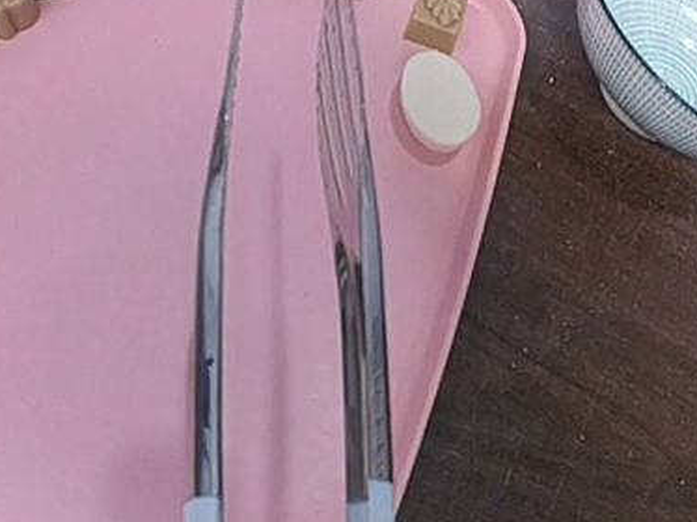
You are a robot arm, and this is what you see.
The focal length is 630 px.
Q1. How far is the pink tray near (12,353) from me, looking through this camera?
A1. approx. 18.0 cm

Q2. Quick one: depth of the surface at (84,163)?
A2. approx. 20.5 cm

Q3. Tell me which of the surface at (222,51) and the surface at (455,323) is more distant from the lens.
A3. the surface at (222,51)

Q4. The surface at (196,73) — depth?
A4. approx. 22.2 cm

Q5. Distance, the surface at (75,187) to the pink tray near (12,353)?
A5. approx. 6.0 cm

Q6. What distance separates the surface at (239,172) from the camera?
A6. approx. 21.1 cm

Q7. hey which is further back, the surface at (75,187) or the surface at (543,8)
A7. the surface at (543,8)

